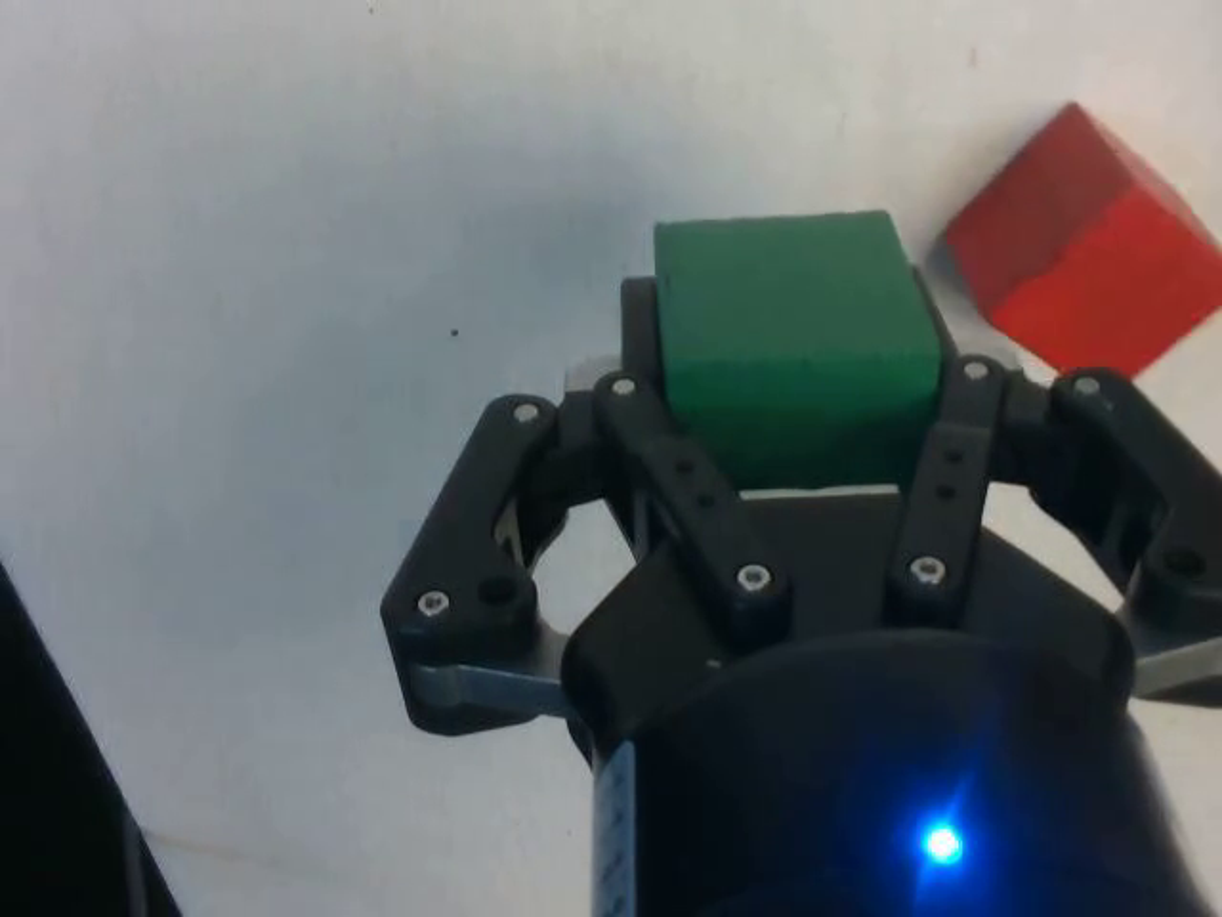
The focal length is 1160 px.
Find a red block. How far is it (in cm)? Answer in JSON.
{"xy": [1083, 256], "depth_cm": 30.0}
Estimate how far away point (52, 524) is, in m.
0.426
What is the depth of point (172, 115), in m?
0.326
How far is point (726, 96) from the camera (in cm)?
32.2
